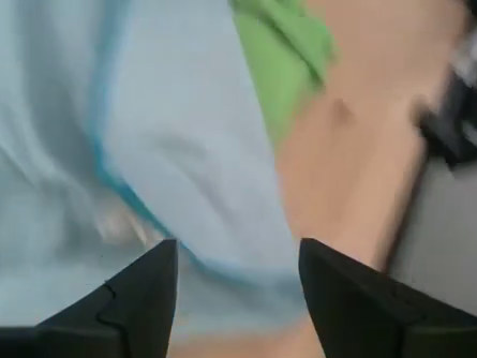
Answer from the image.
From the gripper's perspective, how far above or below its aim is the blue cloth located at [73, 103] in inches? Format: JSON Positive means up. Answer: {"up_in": 1.4}
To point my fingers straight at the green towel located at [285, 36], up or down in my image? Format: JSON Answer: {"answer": "up"}
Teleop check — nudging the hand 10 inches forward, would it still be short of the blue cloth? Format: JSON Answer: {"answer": false}
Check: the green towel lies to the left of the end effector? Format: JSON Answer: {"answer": false}
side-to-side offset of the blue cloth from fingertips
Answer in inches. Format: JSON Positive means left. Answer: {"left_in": 3.7}
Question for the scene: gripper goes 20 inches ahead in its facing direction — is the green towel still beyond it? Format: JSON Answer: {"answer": false}
